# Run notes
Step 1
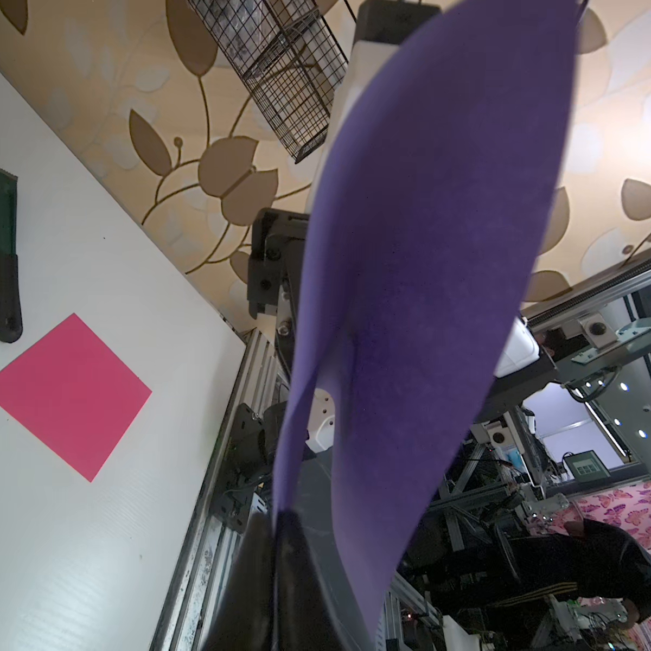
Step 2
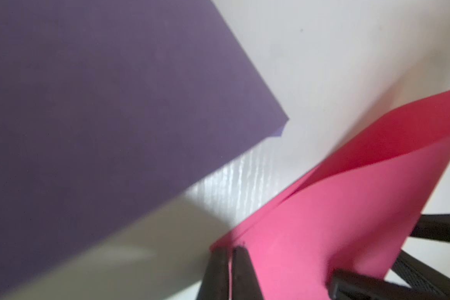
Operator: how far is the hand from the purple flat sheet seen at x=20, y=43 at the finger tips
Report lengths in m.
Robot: 0.088 metres
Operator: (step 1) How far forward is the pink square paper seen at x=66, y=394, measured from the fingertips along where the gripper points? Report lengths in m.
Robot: 0.284 metres
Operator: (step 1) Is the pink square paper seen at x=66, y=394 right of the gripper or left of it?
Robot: Left
